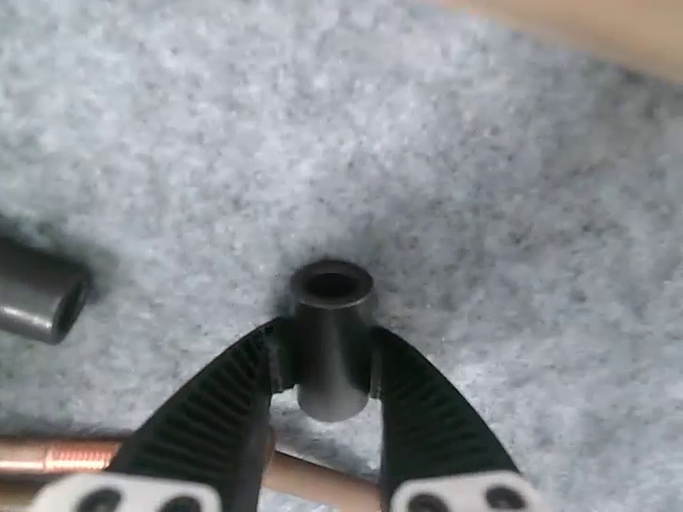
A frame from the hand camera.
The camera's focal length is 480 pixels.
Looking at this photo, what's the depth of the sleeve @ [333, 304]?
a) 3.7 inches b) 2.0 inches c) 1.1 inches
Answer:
a)
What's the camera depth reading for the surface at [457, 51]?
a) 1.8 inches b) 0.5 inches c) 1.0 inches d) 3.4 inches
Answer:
d)
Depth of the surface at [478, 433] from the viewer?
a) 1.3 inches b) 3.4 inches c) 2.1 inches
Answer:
b)
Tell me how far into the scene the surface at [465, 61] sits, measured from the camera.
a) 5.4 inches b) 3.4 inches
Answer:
b)
